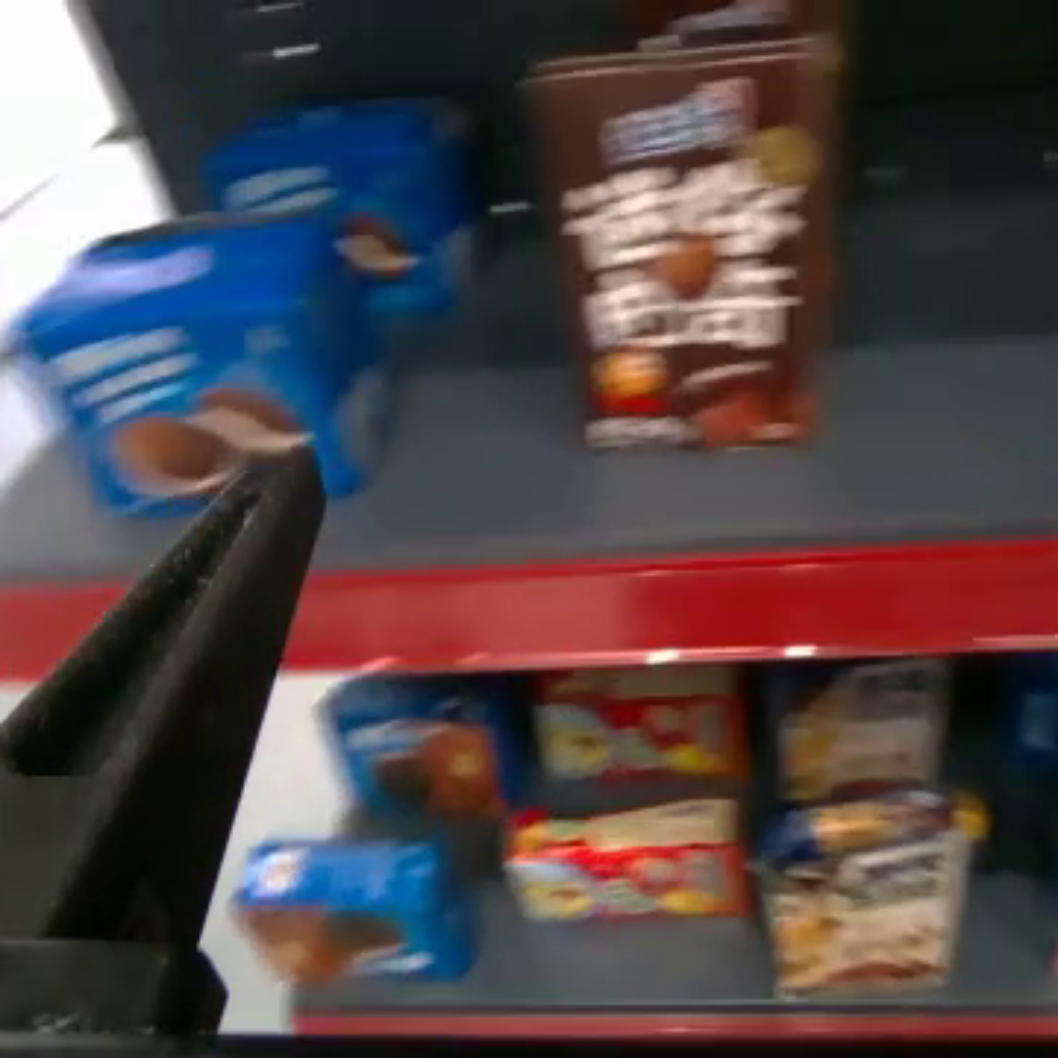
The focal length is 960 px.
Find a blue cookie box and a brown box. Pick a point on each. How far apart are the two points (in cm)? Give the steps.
Blue cookie box: pixel (389, 880), depth: about 59.7 cm
Brown box: pixel (683, 130), depth: about 30.8 cm
Offset across the image: about 38.1 cm
Depth offset = 59.7 - 30.8 = 28.9 cm
Straight-line distance = sqrt(offset across the image^2 + depth offset^2) = sqrt(38.1^2 + 28.9^2) = 47.8 cm
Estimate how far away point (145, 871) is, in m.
0.082
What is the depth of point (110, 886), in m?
0.076
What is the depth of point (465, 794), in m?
0.715
